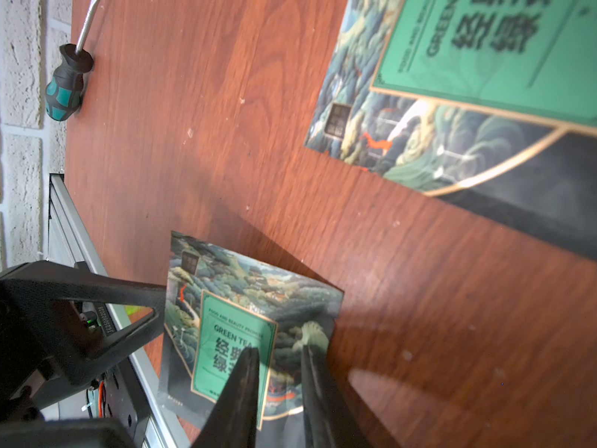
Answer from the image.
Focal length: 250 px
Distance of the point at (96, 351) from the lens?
~135 millimetres.
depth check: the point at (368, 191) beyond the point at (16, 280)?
No.
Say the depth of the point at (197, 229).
~137 millimetres.
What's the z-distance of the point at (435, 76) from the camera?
~66 millimetres.
